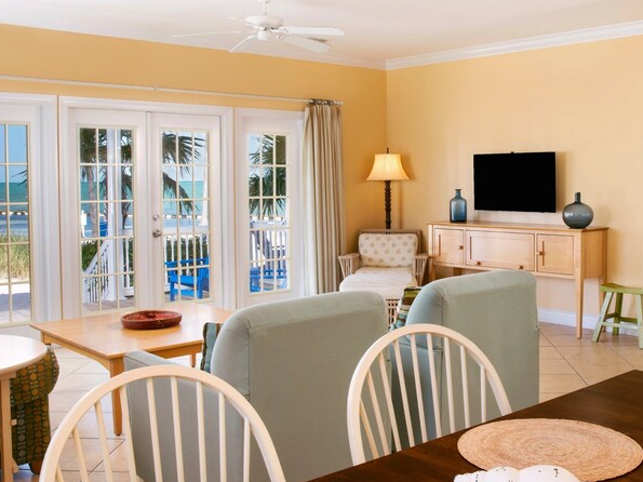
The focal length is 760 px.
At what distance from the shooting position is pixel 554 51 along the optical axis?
664 centimetres

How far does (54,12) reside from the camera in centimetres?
591

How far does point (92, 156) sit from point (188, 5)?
1584 millimetres

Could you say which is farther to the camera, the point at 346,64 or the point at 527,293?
the point at 346,64

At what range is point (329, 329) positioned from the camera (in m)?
2.79

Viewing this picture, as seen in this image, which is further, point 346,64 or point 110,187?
point 346,64

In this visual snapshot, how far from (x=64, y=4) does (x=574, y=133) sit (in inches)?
169

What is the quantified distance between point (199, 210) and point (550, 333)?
334cm

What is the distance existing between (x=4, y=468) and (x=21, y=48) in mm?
3992

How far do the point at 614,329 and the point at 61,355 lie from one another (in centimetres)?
446

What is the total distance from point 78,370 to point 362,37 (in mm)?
3679

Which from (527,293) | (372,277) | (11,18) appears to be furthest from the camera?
(372,277)

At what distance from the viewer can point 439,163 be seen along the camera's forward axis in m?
7.79

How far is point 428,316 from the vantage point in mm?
3050

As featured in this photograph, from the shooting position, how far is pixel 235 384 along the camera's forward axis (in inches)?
105

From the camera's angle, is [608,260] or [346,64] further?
[346,64]

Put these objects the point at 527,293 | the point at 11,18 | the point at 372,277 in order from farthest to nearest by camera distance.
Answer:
the point at 372,277
the point at 11,18
the point at 527,293

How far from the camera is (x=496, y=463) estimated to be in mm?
1484

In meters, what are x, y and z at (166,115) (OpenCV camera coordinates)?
(-1.35, -1.11, 6.78)

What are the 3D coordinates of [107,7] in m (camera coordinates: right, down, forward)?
(-1.57, -1.72, 5.68)

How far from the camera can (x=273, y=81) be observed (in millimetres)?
7371

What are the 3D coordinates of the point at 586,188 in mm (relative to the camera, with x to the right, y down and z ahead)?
(2337, -462, 6537)

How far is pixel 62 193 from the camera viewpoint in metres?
6.21
